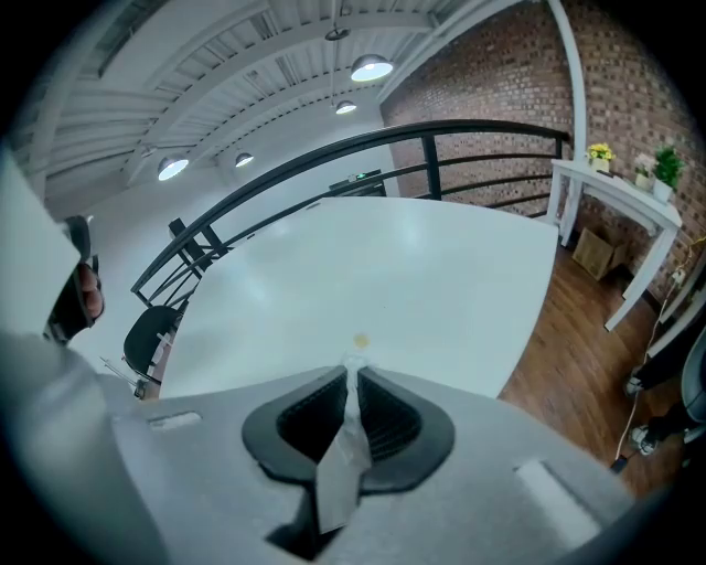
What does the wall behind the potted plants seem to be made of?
Brick
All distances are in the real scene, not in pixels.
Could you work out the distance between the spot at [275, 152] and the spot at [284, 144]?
383 mm
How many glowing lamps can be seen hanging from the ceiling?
There are four glowing lamps.
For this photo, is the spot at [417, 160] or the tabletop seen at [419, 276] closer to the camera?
the tabletop seen at [419, 276]
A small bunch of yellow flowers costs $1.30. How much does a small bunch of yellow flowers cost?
$1.30
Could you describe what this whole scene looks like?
A fisheye view looks past a gripper holding a pale, thin piece of material over a big white table. Behind the table are a black railing and a high white ceiling with hanging lamps. To the right, potted flowers and a green plant sit on a white side table by a patterned wall.
